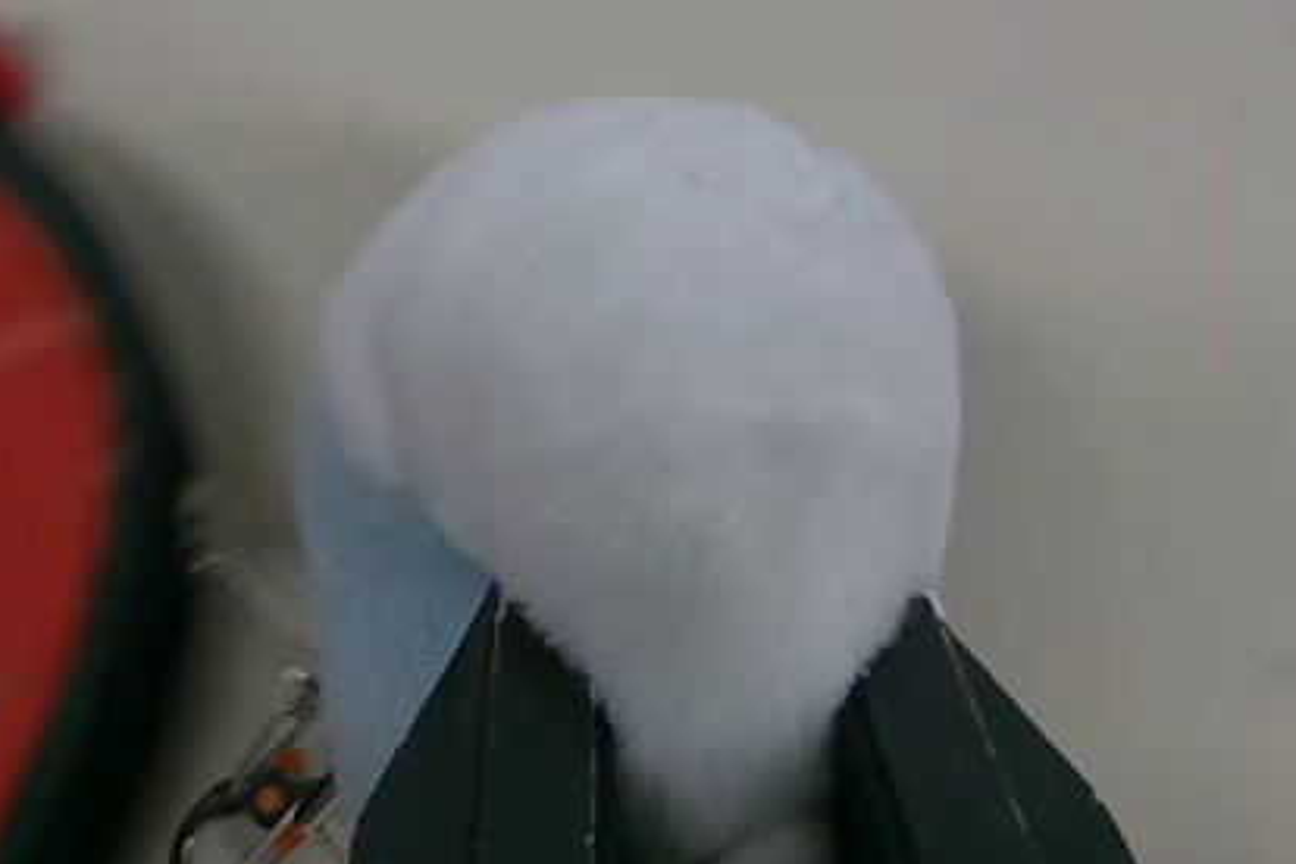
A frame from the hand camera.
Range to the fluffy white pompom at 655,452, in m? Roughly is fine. 0.07
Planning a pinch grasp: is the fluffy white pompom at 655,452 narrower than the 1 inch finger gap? no
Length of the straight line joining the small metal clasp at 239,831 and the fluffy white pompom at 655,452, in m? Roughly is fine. 0.11
